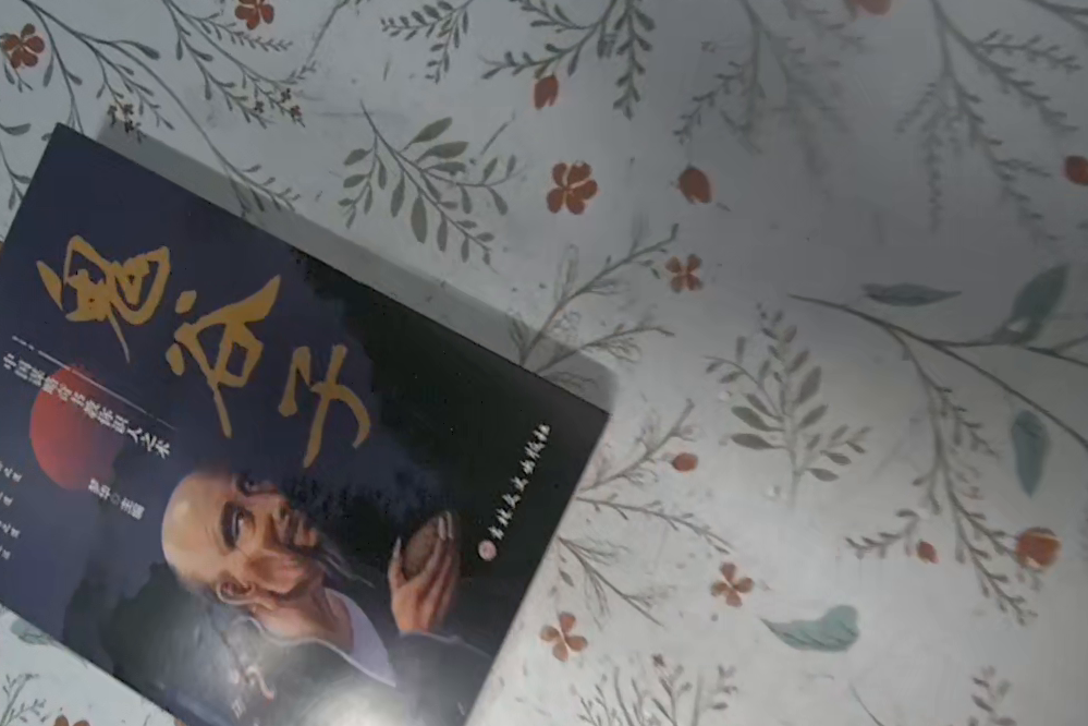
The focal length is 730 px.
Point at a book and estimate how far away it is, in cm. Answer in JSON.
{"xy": [234, 470], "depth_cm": 24.1}
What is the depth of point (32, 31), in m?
0.268
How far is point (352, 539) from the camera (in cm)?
23.5
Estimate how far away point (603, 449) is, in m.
0.239
